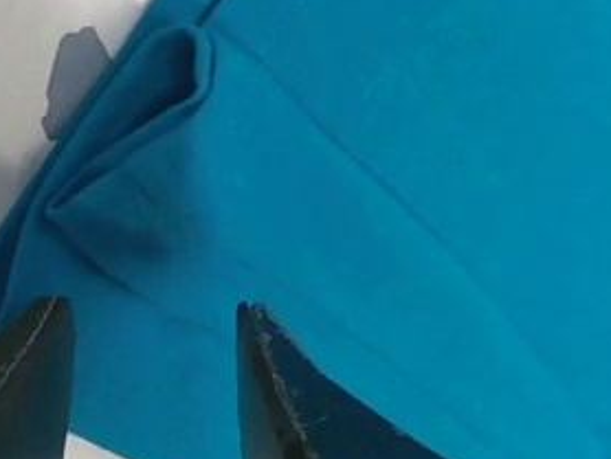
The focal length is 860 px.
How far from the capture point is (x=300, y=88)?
0.181 metres

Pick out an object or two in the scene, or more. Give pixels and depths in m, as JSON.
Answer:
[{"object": "teal shirt", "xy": [537, 38], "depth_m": 0.212}]

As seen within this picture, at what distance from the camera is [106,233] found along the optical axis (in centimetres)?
16.9

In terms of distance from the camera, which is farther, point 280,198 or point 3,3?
point 280,198

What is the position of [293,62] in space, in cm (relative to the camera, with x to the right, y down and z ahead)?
(-0.3, -3.5, 17.8)

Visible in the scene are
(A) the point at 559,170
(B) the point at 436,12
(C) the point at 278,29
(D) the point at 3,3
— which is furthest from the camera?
(A) the point at 559,170

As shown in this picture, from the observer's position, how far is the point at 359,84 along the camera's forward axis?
189 millimetres

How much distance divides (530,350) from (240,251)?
0.109m

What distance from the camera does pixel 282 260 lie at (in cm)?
19.6

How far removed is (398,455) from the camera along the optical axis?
0.086m

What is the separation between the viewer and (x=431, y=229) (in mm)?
218

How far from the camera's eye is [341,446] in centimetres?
8.8

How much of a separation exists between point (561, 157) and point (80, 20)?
0.447ft

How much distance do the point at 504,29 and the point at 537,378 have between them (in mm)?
111

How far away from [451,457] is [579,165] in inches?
3.54

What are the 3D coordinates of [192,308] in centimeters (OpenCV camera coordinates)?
(-2.5, 1.7, 18.8)

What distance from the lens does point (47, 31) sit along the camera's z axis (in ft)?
0.487

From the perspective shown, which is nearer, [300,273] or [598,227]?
[300,273]
